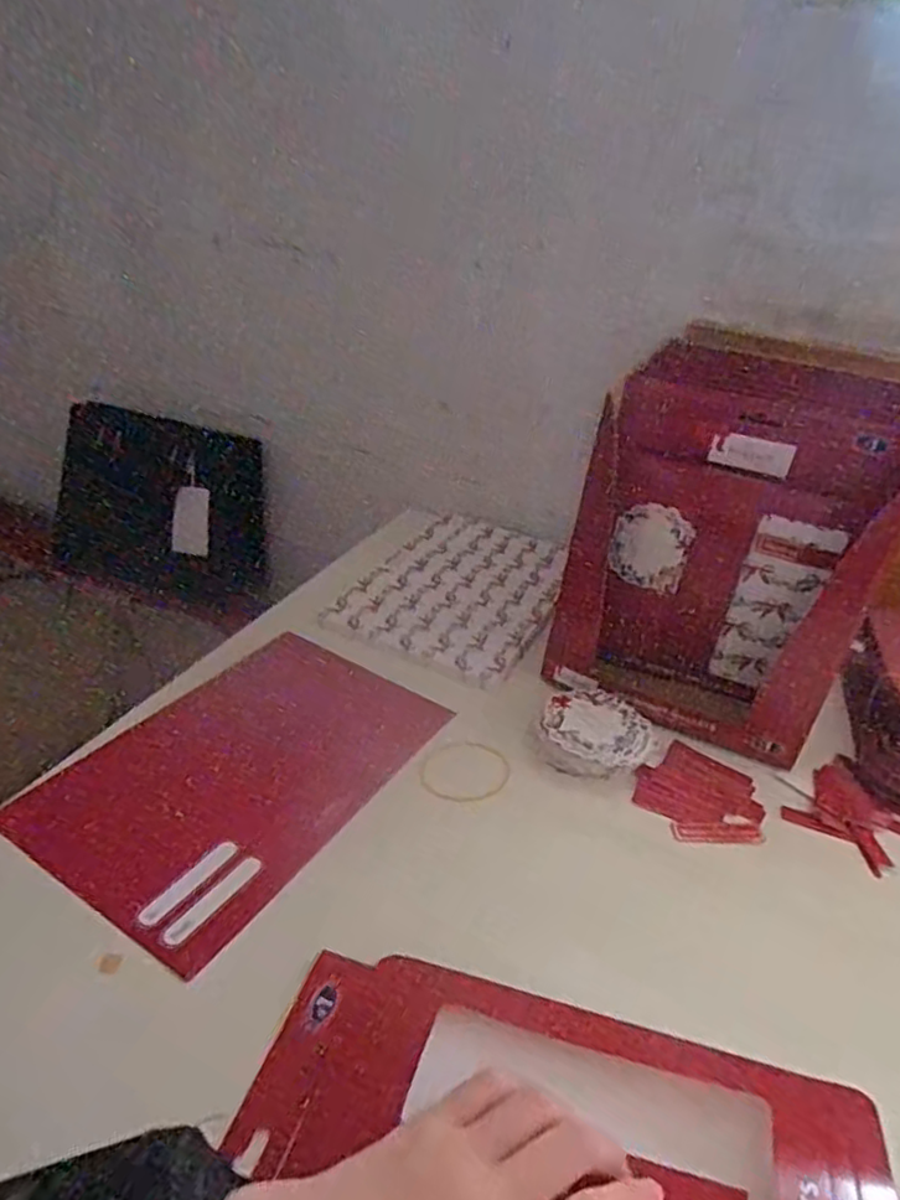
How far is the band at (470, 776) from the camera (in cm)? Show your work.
Endpoints: (419, 772), (510, 772)
True size ≈ 6.3 cm
Size in the image = 510 - 419 = 91 px
Focal length ≈ 740 px
Depth = focal length × true size / size in the image = 740 × 6.3 / 91 = 51.2 cm
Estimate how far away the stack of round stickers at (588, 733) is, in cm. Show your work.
Endpoints: (536, 733), (654, 733)
True size ≈ 8.6 cm
Size in the image = 654 - 536 = 118 px
Depth = focal length × true size / size in the image = 740 × 8.6 / 118 = 53.9 cm
